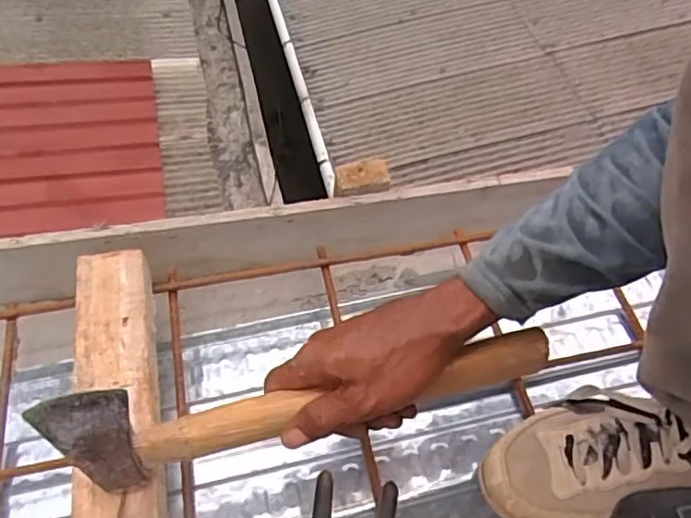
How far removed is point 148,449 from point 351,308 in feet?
0.984

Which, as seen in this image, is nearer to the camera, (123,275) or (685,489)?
(685,489)

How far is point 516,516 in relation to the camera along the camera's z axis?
469 mm

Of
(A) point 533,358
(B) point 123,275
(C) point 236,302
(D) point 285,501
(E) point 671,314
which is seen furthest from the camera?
(C) point 236,302

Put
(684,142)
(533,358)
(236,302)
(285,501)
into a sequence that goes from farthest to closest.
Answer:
(236,302)
(285,501)
(533,358)
(684,142)

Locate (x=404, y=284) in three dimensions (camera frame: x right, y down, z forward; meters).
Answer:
(0.066, 0.029, 0.700)

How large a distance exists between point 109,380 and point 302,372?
0.181 metres

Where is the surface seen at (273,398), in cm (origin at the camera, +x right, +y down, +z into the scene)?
(-5.0, 9.6, 43.2)

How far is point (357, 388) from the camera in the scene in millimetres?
400

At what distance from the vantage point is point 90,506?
0.445m

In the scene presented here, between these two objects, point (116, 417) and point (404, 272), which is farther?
point (404, 272)

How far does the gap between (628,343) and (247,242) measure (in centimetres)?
39.0

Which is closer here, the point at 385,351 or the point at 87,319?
the point at 385,351

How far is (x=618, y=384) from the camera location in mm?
582

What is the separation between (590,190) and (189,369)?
1.394 ft

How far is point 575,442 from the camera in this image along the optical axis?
49.4 cm

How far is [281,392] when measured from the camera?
43.2 centimetres

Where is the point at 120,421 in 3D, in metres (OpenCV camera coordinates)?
(-0.139, 0.101, 0.386)

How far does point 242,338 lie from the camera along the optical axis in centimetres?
66.2

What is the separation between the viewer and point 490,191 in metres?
0.657

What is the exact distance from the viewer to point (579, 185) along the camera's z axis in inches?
16.01

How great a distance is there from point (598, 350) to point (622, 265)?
22.0 centimetres

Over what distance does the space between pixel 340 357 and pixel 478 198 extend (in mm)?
320
